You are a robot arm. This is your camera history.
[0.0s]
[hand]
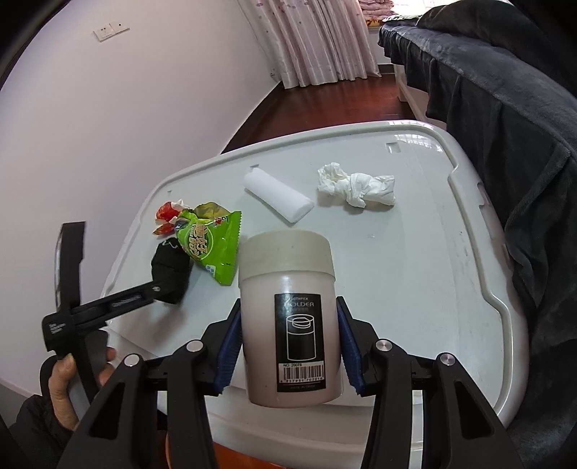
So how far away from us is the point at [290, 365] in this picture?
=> 0.076 m.
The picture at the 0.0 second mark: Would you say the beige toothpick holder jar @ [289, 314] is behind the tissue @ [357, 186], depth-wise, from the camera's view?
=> No.
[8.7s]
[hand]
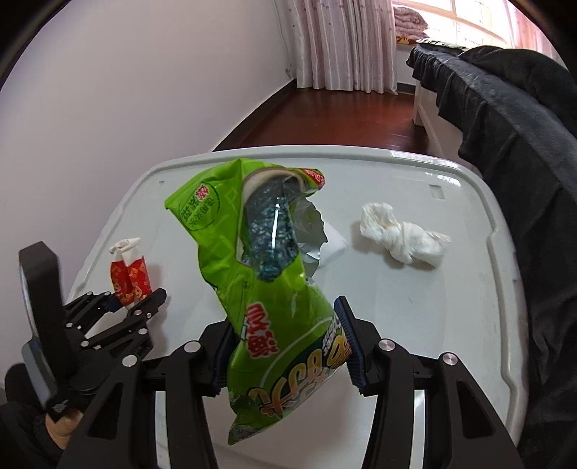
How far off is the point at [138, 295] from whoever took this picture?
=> 0.177 m.
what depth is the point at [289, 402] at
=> 0.072 m.
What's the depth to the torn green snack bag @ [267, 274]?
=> 0.065 m.
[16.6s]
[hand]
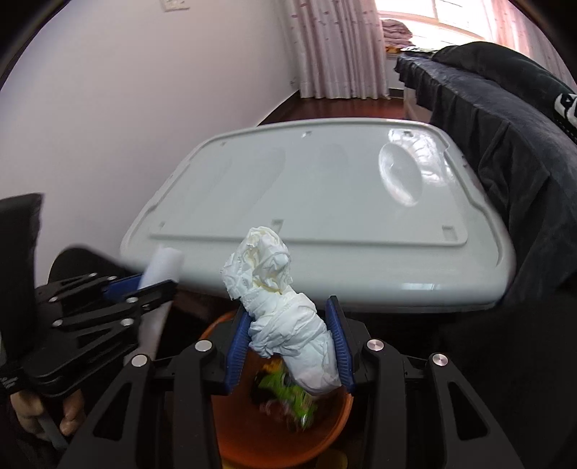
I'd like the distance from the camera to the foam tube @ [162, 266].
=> 0.167 m.
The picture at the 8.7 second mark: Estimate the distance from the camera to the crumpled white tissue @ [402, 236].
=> 0.179 m.
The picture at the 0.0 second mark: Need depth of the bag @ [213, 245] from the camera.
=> 0.230 m.
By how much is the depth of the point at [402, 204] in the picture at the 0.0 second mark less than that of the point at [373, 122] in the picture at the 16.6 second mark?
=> 0.213 m.
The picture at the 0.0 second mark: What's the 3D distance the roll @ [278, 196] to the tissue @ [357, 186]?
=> 0.100 m.
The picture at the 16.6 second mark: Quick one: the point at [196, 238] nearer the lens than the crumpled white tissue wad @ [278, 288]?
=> No.
